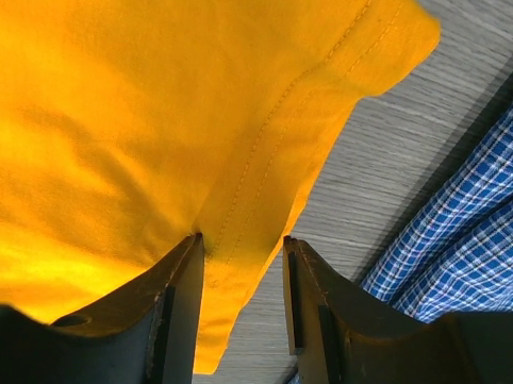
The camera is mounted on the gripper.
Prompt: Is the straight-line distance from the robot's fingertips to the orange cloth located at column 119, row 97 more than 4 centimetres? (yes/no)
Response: Yes.

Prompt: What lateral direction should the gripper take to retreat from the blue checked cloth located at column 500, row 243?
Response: Left.

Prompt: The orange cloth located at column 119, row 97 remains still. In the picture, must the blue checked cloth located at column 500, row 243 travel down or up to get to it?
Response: Up.

